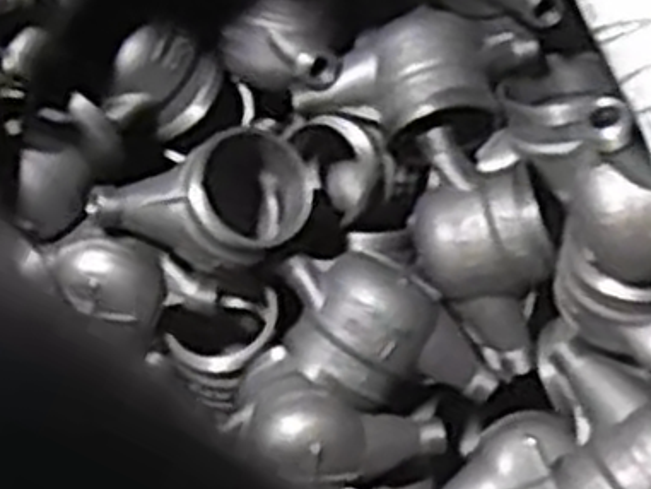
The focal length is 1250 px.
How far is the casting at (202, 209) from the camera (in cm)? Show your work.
Opposite edges: (105, 228), (287, 141)
Actual size ≈ 12.9 cm
Size in the image = √((287 - 105)² + (228 - 141)²) = 202 px
Distance from the camera = focal length · actual size / size in the image = 1250 · 12.9 / 202 = 79.8 cm
